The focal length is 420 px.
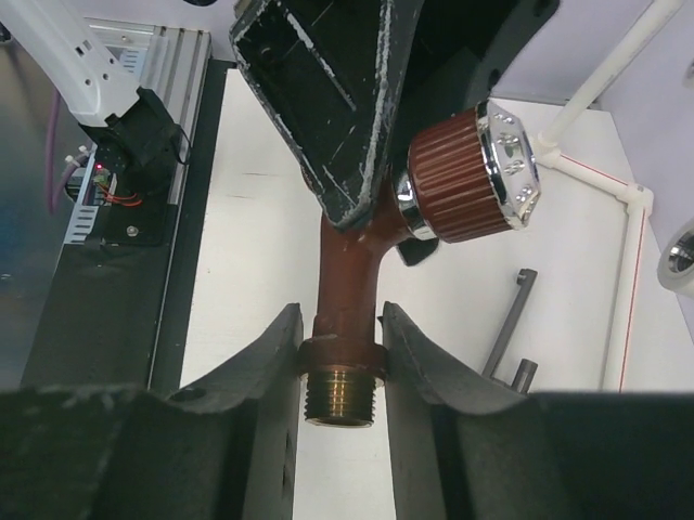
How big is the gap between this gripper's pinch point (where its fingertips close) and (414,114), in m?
0.079

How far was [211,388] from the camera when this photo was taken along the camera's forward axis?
78 millimetres

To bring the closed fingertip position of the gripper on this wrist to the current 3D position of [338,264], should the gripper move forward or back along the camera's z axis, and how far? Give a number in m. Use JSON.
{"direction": "back", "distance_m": 0.024}

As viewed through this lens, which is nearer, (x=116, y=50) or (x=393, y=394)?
(x=393, y=394)

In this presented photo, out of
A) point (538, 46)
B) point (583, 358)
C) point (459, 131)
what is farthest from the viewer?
point (538, 46)

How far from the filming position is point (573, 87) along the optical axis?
0.837m

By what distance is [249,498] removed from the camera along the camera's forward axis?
7.4cm

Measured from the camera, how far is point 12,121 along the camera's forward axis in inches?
23.51

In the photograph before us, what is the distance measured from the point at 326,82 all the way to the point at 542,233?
608mm

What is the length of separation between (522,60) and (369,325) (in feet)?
2.724

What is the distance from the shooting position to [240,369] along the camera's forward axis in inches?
3.50

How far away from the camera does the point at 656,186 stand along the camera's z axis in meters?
0.683

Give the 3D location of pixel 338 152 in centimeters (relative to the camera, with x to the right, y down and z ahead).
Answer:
(-0.3, -3.3, 12.5)

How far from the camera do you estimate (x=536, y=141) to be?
27.29 inches

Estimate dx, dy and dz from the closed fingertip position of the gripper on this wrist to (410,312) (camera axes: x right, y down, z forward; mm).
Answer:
(84, 45, 417)

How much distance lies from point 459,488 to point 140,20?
87.5 cm

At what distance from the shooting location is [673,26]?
0.658 m

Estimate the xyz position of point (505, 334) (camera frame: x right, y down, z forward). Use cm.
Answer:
(20.8, 9.0, 55.6)

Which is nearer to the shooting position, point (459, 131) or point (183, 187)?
point (459, 131)

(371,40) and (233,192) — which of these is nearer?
(371,40)

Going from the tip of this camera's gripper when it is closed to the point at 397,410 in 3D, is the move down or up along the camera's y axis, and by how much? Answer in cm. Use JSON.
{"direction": "down", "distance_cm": 2.1}

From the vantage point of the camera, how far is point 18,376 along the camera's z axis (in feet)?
1.518

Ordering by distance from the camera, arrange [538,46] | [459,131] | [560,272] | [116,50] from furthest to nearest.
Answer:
[538,46], [116,50], [560,272], [459,131]

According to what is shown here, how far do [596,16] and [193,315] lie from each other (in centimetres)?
79.3

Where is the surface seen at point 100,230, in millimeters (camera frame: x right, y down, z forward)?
(-322, -46, 545)

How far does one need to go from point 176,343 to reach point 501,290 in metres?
0.439

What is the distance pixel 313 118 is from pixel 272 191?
0.498 meters
